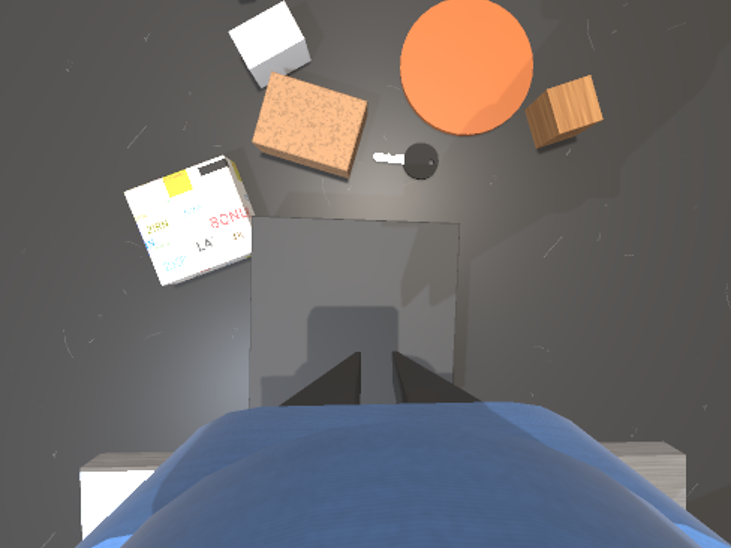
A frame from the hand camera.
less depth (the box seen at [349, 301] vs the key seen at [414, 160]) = box
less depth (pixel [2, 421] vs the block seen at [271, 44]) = block seen at [271, 44]
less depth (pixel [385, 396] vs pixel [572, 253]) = pixel [385, 396]
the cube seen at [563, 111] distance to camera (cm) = 21
